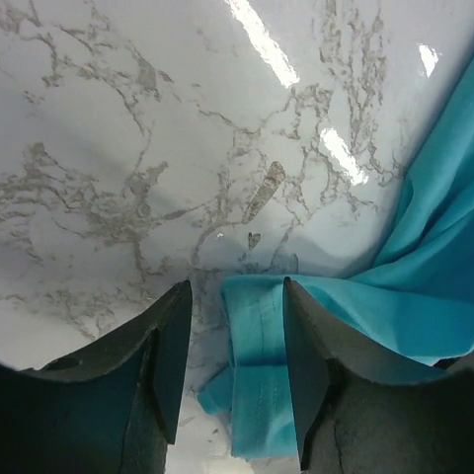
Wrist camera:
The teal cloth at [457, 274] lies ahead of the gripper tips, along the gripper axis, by 1.1 inches.
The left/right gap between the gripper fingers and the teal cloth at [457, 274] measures 4.4 inches to the right.
